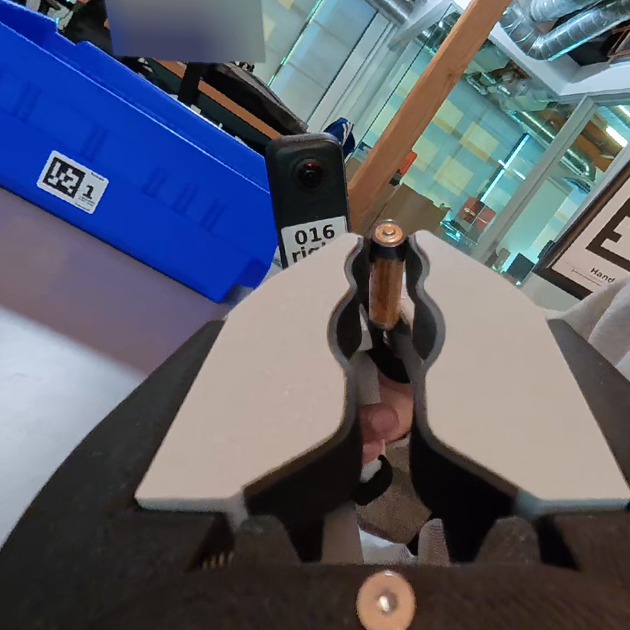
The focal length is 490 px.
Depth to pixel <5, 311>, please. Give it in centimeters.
About 27.4 cm.

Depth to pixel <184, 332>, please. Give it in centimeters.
About 35.4 cm.

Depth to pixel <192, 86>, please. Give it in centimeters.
About 159.5 cm.

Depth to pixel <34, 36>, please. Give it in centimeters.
About 49.9 cm.

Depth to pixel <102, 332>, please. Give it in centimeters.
About 30.3 cm.

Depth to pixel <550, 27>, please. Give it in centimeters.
About 356.0 cm.

